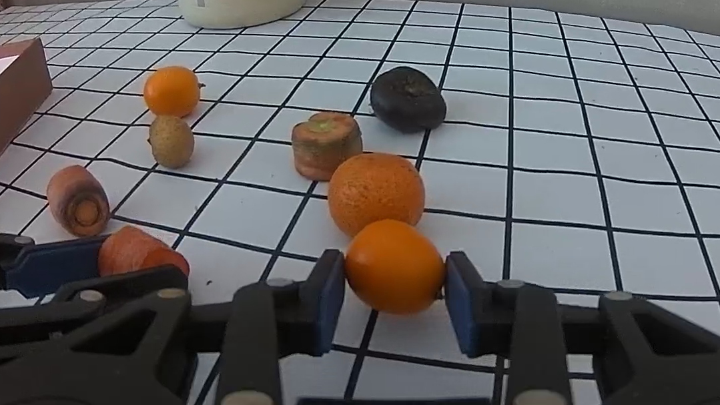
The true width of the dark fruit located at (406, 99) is four centimetres.
